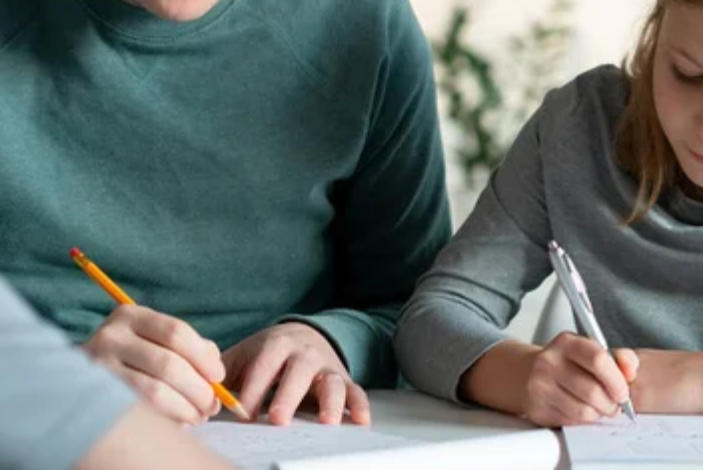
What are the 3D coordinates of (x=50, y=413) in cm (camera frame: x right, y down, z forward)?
(-12, 7, 70)

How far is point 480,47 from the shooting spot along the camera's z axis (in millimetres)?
3983

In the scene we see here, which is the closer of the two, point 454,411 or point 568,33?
point 454,411

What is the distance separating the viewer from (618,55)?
13.0ft

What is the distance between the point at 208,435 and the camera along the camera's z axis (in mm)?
1400

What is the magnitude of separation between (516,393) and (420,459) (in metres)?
0.25

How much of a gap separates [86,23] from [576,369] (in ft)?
2.11

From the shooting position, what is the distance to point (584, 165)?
180 centimetres

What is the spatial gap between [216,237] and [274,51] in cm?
21

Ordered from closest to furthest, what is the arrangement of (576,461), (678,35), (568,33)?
(576,461)
(678,35)
(568,33)

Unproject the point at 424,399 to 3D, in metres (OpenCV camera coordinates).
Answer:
(0.07, 0.16, 1.64)

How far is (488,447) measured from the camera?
131 centimetres

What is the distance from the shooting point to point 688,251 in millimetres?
1738

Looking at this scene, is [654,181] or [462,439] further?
[654,181]

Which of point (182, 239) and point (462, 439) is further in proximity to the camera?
point (182, 239)

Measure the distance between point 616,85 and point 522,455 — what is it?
649mm

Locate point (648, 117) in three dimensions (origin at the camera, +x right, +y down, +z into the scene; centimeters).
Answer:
(31, -12, 175)

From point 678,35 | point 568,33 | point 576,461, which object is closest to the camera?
point 576,461

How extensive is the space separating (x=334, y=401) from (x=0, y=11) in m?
0.58

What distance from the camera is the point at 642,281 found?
1.77m

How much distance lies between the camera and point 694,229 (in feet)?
5.68

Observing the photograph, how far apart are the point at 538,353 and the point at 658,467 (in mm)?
206

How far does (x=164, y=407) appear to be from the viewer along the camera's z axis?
1376 millimetres
